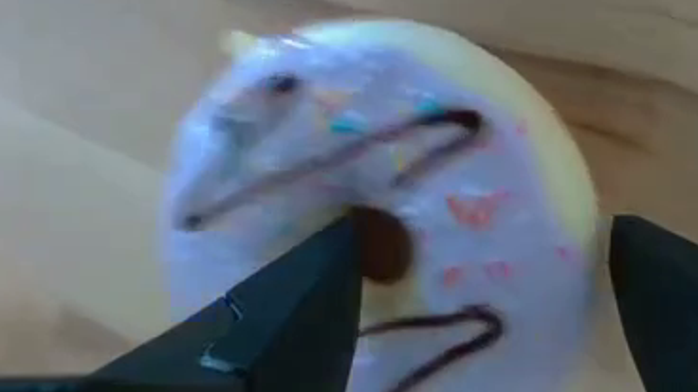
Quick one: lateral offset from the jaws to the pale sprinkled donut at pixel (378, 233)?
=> 21 millimeters left.
